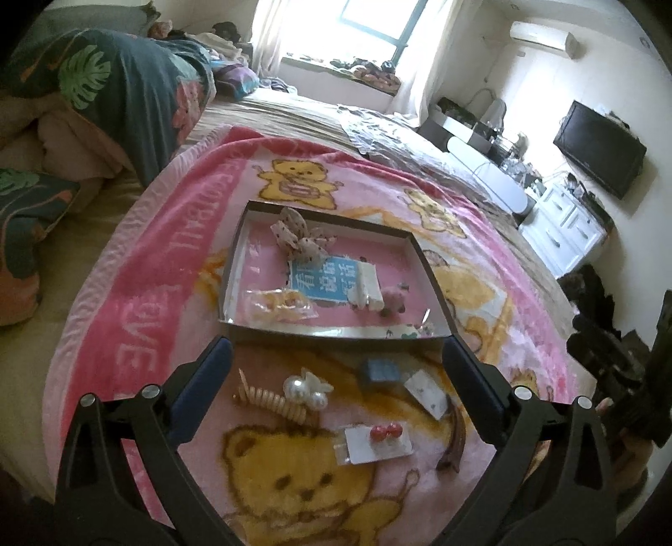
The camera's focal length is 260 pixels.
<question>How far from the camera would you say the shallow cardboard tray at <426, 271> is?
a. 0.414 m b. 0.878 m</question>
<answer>a</answer>
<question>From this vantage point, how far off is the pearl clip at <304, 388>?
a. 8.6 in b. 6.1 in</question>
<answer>a</answer>
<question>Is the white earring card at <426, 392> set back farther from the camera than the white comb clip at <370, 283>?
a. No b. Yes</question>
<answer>a</answer>
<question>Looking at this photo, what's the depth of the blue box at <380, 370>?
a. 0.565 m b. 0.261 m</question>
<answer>b</answer>
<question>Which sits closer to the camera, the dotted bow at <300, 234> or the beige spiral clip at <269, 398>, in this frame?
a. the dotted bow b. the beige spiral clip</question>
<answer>b</answer>
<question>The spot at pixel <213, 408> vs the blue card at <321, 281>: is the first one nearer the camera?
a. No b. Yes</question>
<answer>b</answer>
